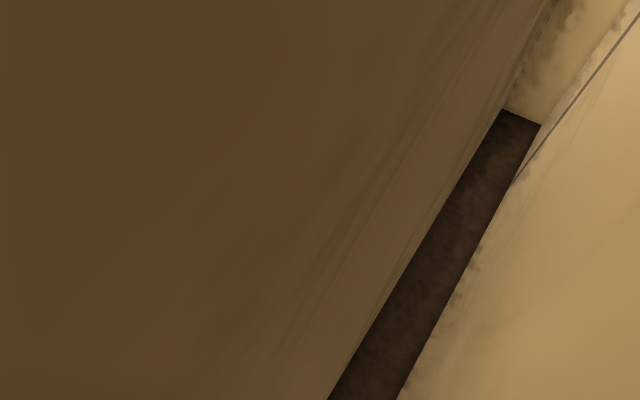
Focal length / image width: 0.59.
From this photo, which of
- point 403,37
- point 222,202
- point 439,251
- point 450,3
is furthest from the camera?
point 439,251

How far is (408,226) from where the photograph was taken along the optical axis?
1.892 ft

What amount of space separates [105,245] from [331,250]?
162mm

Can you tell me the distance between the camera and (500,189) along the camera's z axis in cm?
134.7

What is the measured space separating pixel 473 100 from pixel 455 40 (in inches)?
10.92

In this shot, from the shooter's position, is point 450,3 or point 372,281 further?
point 372,281

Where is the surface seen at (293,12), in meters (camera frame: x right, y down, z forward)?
(-0.006, -0.041, 0.083)

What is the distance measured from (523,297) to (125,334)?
45.4 centimetres

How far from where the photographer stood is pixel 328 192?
0.541 feet

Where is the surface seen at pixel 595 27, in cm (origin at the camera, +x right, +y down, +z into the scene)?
(79.8, -50.0, 110.4)

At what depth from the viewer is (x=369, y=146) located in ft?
0.603

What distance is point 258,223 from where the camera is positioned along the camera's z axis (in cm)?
12.0

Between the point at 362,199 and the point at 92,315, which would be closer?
the point at 92,315

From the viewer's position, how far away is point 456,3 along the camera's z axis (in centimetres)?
19.0

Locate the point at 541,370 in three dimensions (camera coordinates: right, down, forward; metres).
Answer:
(0.168, 0.129, 0.288)

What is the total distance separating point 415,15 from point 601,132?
1.652 ft

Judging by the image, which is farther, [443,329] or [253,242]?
[443,329]

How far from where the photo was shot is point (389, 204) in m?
0.321

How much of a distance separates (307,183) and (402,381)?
43.50 inches

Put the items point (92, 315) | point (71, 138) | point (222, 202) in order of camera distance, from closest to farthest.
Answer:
1. point (71, 138)
2. point (92, 315)
3. point (222, 202)

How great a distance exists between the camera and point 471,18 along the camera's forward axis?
236 millimetres

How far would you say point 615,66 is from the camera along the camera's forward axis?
684mm

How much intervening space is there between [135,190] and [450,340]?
78.7 centimetres
